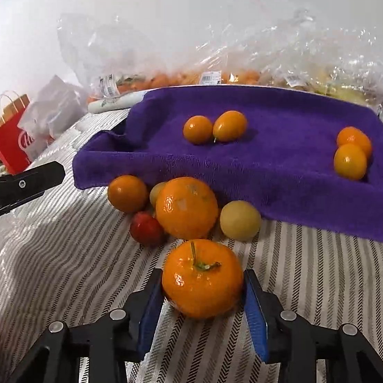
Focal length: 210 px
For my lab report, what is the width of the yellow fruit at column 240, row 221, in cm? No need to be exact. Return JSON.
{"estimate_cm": 3}
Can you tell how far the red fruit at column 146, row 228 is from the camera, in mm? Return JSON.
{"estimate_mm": 138}
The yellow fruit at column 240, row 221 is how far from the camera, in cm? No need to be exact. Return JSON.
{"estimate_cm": 13}
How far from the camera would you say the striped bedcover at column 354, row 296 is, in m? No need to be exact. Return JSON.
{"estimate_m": 0.10}
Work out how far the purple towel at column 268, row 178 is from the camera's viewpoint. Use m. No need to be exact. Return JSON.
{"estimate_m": 0.14}
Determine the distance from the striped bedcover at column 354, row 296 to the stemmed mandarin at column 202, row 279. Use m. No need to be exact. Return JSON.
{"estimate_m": 0.10}
